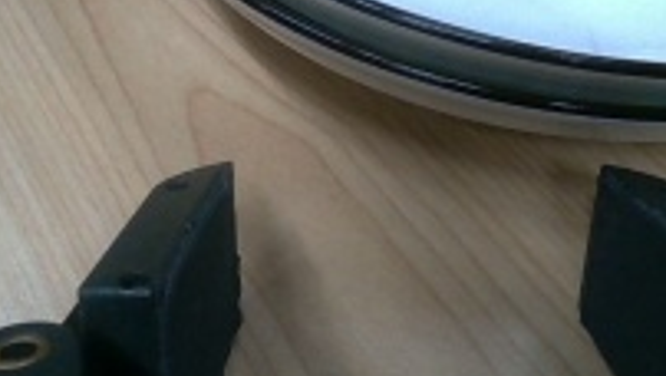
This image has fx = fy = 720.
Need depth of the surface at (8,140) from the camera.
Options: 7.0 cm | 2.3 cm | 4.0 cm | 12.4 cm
12.4 cm
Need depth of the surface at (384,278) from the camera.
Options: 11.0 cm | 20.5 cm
11.0 cm
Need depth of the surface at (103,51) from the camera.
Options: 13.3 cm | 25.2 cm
13.3 cm
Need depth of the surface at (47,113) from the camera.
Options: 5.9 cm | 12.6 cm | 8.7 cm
12.6 cm
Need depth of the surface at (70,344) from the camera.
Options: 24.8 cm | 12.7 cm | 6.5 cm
6.5 cm
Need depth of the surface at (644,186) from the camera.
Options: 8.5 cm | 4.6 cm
8.5 cm
